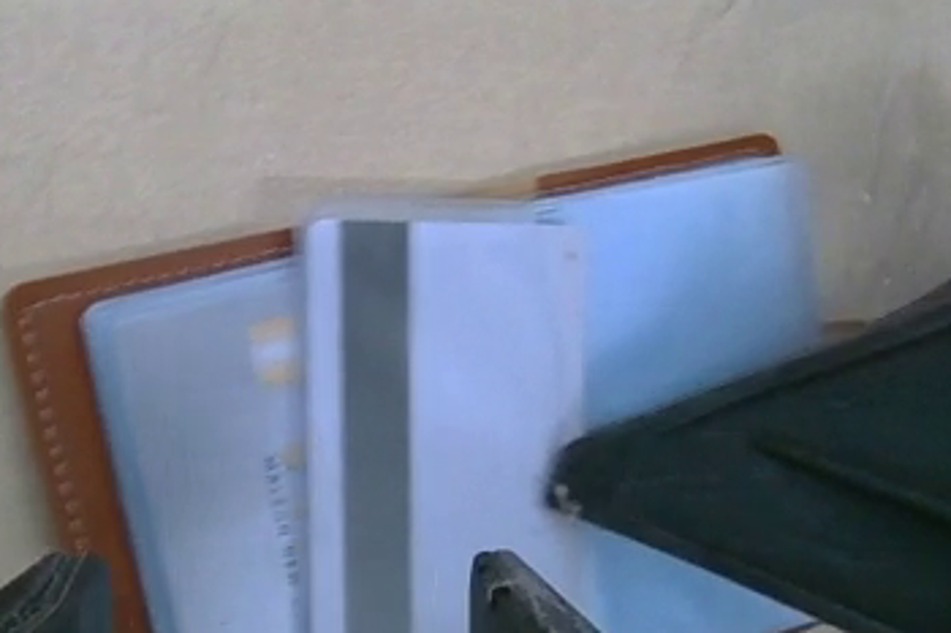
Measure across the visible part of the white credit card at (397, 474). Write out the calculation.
Physical size ~ 4.4 cm
Edges: (308, 474), (547, 474)
Apparent size = 547 - 308 = 239 px
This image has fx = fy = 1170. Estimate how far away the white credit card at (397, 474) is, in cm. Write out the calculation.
Depth = focal length * physical size / apparent size = 1170 * 4.4 / 239 = 21.5 cm
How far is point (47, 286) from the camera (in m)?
0.183
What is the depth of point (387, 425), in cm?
20.4
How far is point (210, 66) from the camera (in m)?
0.193
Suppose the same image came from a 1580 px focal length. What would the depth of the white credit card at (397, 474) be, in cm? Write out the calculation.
Depth = focal length * physical size / apparent size = 1580 * 4.4 / 239 = 29.1 cm
